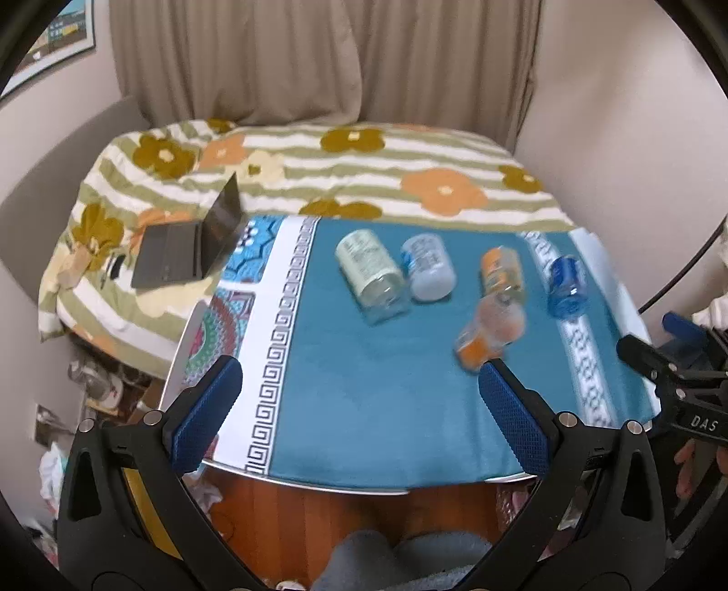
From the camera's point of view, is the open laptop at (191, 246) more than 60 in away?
No.
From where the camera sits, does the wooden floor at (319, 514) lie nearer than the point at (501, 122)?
Yes.
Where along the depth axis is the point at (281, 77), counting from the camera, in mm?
1064 mm.
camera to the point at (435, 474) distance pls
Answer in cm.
23.6 cm.
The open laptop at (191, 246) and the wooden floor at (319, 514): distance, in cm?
95.9 cm.
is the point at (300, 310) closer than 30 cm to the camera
No.
